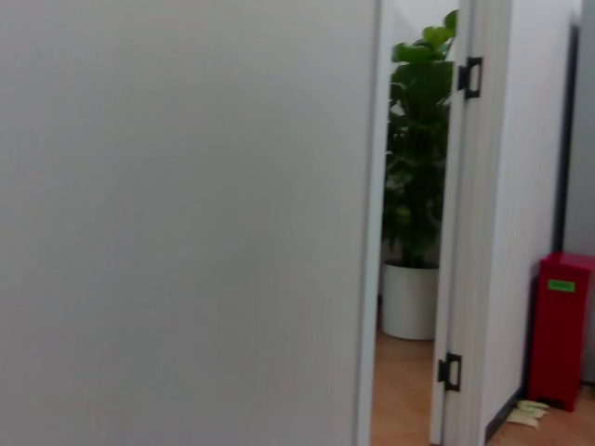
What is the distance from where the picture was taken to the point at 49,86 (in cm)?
50.8

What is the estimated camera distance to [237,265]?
29.15 inches

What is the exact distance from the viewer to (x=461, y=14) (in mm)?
1666

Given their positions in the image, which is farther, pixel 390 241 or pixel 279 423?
pixel 390 241

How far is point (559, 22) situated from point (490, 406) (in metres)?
1.356

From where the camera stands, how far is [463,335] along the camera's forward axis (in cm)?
174.4

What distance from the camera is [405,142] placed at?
2596mm

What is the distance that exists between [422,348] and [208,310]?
2179mm

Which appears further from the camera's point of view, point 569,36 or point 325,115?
point 569,36

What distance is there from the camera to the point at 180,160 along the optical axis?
641 millimetres

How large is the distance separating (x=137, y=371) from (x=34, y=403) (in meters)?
0.115

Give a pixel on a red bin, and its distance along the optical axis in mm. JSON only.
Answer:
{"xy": [561, 328], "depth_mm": 2154}

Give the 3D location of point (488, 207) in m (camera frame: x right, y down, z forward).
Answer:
(0.542, -0.049, 1.661)

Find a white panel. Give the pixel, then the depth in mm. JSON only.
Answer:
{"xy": [177, 223], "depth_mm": 647}

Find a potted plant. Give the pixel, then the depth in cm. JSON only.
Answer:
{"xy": [419, 138], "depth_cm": 257.6}

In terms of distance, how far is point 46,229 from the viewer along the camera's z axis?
1.714 feet

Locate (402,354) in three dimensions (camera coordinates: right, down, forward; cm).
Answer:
(45.5, 60.4, 261.7)

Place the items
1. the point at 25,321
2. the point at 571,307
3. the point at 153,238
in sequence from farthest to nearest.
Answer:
the point at 571,307 → the point at 153,238 → the point at 25,321

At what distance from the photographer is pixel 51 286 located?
53.4 centimetres

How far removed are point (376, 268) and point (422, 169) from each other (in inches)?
63.70
